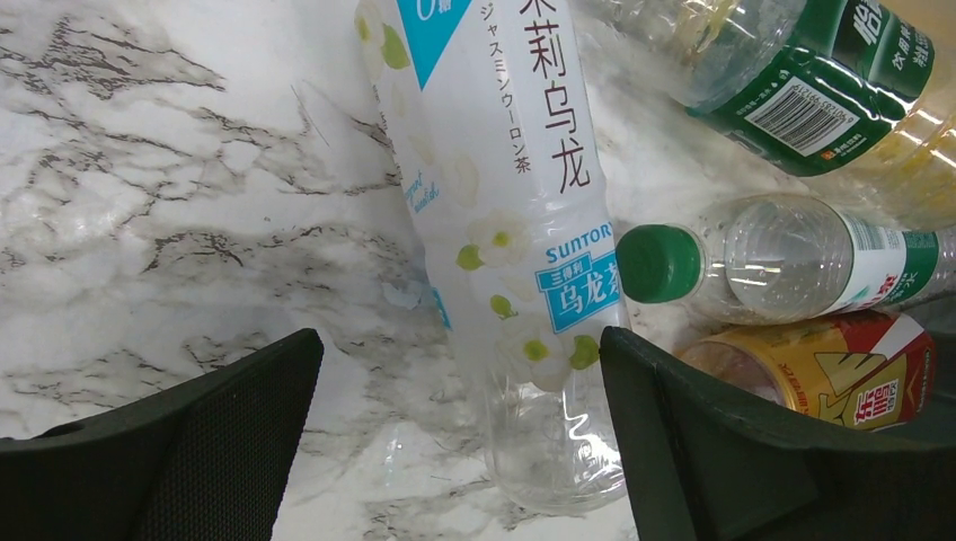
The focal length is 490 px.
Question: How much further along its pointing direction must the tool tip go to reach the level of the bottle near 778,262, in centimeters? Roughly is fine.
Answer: Around 6 cm.

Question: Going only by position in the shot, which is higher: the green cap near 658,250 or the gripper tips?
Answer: The green cap near 658,250.

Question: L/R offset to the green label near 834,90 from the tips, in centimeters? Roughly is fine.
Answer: 13 cm to the right.

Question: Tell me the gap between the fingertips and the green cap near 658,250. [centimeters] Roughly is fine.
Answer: Around 9 cm.

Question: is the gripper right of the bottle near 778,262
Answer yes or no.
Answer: No.

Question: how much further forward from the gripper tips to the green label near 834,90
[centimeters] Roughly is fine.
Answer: Around 8 cm.

